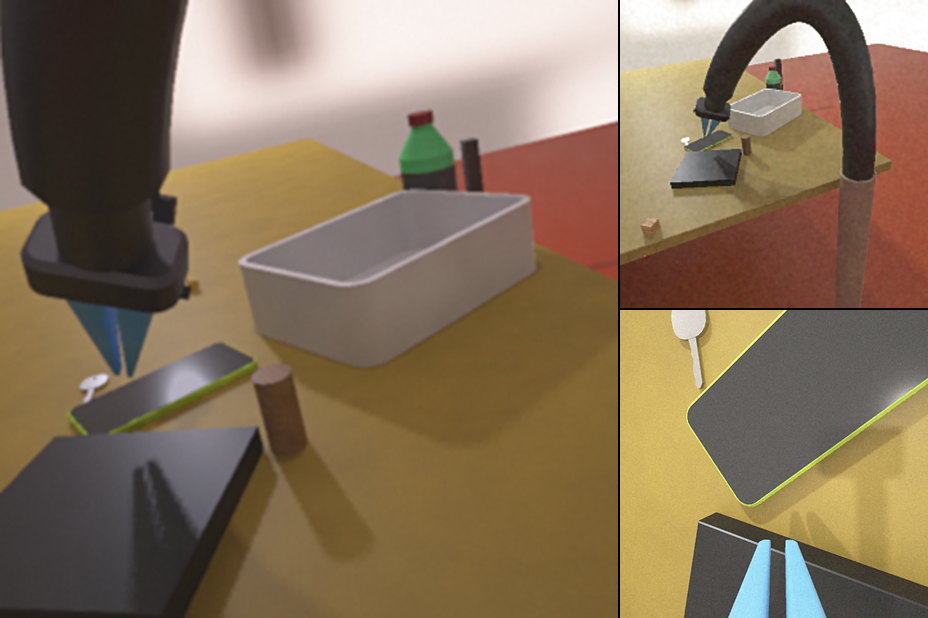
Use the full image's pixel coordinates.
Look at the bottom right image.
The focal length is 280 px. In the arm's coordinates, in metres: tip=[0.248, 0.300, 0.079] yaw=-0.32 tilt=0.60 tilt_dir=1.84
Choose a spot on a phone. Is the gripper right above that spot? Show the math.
Phone: pixel (821, 387)
Going straight down, the gripper lands at: (814, 507)
Error right in the picture ≈ 0.004 m
Error up in the picture ≈ 0.067 m
Picture right, in the arm's axes = (cos(yaw), sin(yaw)) = (cos(-0.32), sin(-0.32)) = (0.949, -0.315)
Picture up, in the arm's axes = (-sin(yaw), cos(yaw)) = (0.315, 0.949)
Move = error right × picture right + error up × picture up = 0.004 × (0.949, -0.315) + 0.067 × (0.315, 0.949) = (0.025, 0.062) m
Goal = tip + move = (0.248, 0.300) + (0.025, 0.062) = (0.273, 0.362) m
Distance to move = √(0.025² + 0.062²) = 0.067 m
Lined up (within 0.02 m)? 0.067 ≥ 0.02, so no
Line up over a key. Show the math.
Key: pixel (690, 332)
Going straight down, the gripper lands at: (814, 507)
Error right in the picture ≈ -0.080 m
Error up in the picture ≈ 0.106 m
Picture right, in the arm's axes = (cos(yaw), sin(yaw)) = (cos(-0.32), sin(-0.32)) = (0.949, -0.315)
Picture up, in the arm's axes = (-sin(yaw), cos(yaw)) = (0.315, 0.949)
Move = error right × picture right + error up × picture up = -0.080 × (0.949, -0.315) + 0.106 × (0.315, 0.949) = (-0.043, 0.126) m
Goal = tip + move = (0.248, 0.300) + (-0.043, 0.126) = (0.205, 0.426) m
Distance to move = √((-0.043)² + 0.126²) = 0.133 m
Lined up to begin with (within 0.02 m)? 0.133 ≥ 0.02, so no
